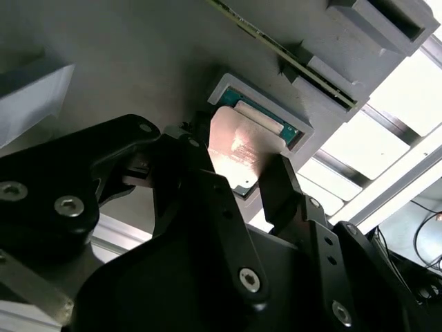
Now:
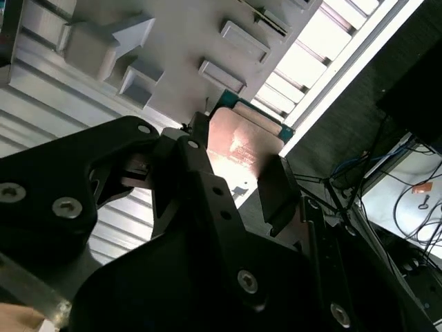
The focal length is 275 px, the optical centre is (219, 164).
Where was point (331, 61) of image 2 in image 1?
[419, 138]
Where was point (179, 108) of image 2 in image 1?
[139, 211]
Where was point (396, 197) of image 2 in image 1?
[417, 224]
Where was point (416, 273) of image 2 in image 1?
[435, 301]
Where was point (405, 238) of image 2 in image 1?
[426, 266]
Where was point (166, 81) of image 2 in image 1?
hidden
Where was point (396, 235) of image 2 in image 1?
[414, 263]
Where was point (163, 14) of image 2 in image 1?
[89, 58]
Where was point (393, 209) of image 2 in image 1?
[413, 236]
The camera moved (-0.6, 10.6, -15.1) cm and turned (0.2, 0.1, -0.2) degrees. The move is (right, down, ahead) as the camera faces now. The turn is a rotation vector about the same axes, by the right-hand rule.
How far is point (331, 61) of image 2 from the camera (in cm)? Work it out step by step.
In image 1: (419, 138)
Lens distortion: small
With the camera's turn undone = (419, 138) rotated by (-0.2, -0.1, 0.2) degrees = (418, 140)
Parallax in x = 418 - 331 = 87 px
Pixels from centre = 418 - 219 = 199 px
Depth = (focal length * move right - pixels from centre * move ahead) / parallax = (275 * (-0.6) - 199 * (-15.1)) / 87 = (-165 - (-3004.9)) / 87 = 2839.9 / 87 = 32.6 cm
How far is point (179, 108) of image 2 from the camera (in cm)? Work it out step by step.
In image 1: (139, 211)
Lens distortion: small
With the camera's turn undone = (139, 211) rotated by (-0.2, -0.1, 0.2) degrees = (138, 212)
Parallax in y = 212 - 108 = 104 px
Pixels from centre = 212 - 164 = 48 px
Depth = (focal length * move down - pixels from centre * move ahead) / parallax = (275 * 10.6 - 48 * (-15.1)) / 104 = (2915 - (-724.8)) / 104 = 3639.8 / 104 = 35.0 cm
